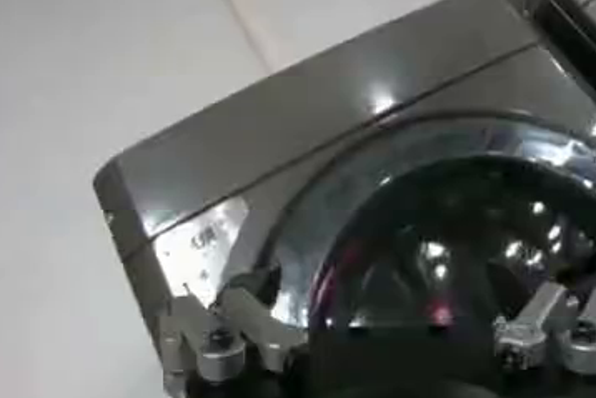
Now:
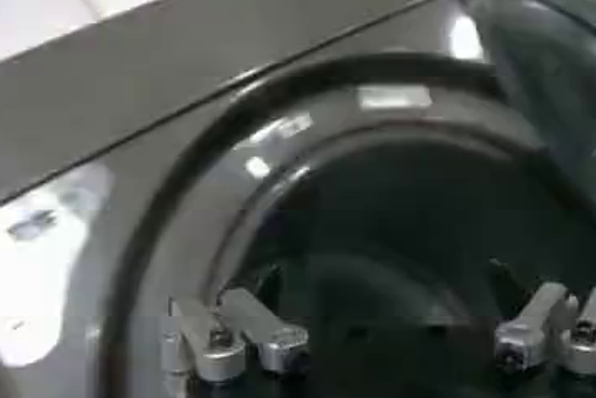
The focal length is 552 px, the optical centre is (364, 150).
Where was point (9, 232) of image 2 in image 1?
[190, 238]
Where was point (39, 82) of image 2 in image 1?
[210, 130]
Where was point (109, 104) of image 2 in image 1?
[255, 148]
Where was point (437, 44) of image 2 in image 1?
[512, 95]
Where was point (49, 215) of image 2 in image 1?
[215, 226]
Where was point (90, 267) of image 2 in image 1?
[241, 267]
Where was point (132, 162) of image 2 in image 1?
[270, 193]
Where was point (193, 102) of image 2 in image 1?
[314, 147]
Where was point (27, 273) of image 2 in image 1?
[203, 268]
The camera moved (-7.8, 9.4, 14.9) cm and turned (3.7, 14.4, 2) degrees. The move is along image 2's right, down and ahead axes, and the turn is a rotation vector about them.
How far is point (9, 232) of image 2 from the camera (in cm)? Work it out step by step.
Same point in image 1: (190, 238)
Lens distortion: small
Corrected for the turn = (190, 238) rotated by (-3.7, -14.4, -2) degrees = (21, 298)
Disparity in y = 298 − 232 = 66 px
Pixels from centre = 298 − 150 = 148 px
Depth = (focal length × move down − pixels from centre × move ahead) ÷ disparity = (552 × 9.4 − 148 × 14.9) ÷ 66 = (5188.8 − 2205.2) ÷ 66 = 2983.6 ÷ 66 = 45.2 cm
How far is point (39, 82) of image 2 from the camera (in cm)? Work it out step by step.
Same point in image 1: (210, 130)
Lens distortion: small
Corrected for the turn = (210, 130) rotated by (-3.7, -14.4, -2) degrees = (45, 174)
Disparity in y = 174 − 82 = 92 px
Pixels from centre = 174 − 150 = 24 px
Depth = (focal length × move down − pixels from centre × move ahead) ÷ disparity = (552 × 9.4 − 24 × 14.9) ÷ 92 = (5188.8 − 357.6) ÷ 92 = 4831.2 ÷ 92 = 52.5 cm
